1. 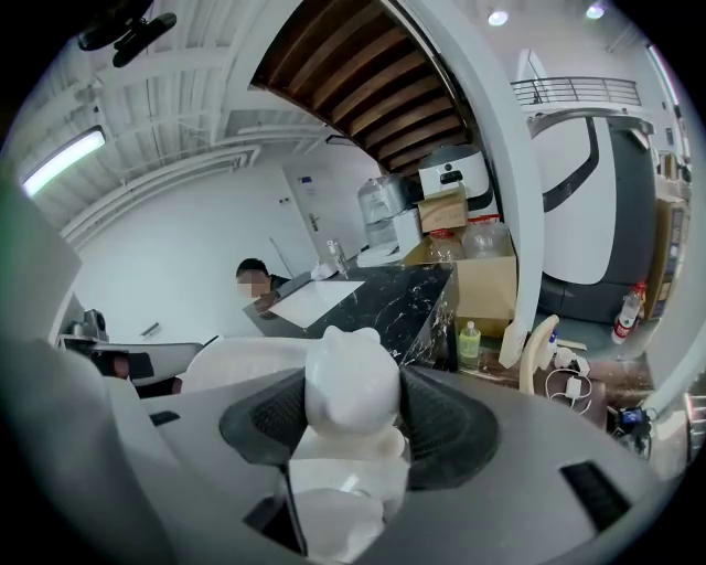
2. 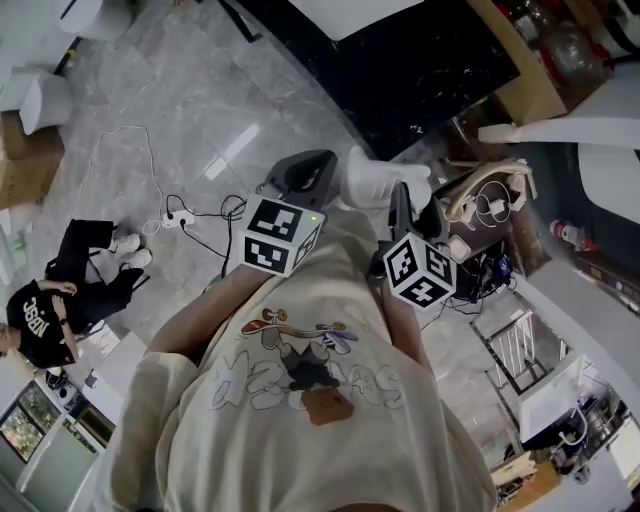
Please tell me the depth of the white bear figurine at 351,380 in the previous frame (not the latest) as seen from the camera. 7.2 cm
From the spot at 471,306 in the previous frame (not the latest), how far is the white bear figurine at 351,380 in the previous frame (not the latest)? 78.2 cm
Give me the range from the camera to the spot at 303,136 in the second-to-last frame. 204.4 cm
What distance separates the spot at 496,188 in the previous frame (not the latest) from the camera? 101.1 cm
